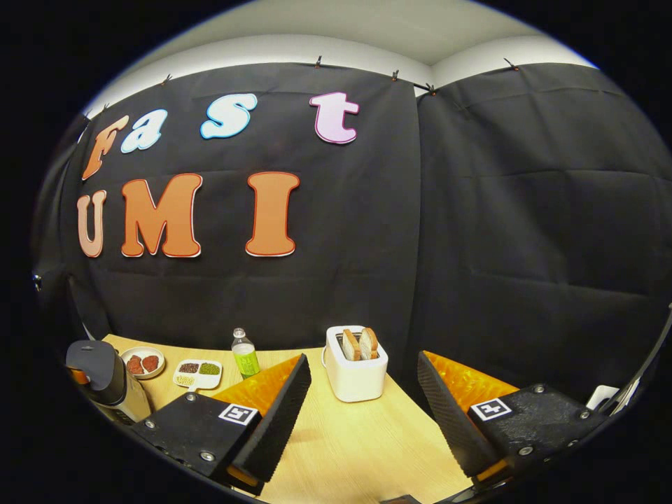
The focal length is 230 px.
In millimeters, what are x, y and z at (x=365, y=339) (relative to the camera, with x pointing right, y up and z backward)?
(61, -220, -463)

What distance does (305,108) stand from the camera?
650mm

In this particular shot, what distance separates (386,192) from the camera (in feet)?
2.52

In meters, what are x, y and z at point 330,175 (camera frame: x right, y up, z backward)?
(-0.022, 0.292, -0.715)

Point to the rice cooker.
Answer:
[102, 374]

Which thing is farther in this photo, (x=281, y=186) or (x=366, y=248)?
(x=366, y=248)

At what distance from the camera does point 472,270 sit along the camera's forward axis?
1.967 ft

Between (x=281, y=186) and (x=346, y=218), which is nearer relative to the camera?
(x=281, y=186)

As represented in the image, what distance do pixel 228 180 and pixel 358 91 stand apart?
64.4cm

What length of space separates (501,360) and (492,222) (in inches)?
19.02

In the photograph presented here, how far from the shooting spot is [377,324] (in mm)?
837

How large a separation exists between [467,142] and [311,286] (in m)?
0.80

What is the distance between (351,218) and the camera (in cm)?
75.3

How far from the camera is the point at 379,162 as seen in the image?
0.75 metres

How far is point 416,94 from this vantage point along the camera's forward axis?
0.78 m

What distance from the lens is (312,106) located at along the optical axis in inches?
25.73

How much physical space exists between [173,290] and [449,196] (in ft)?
3.40

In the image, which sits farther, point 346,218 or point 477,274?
point 346,218

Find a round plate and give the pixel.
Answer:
[143, 362]
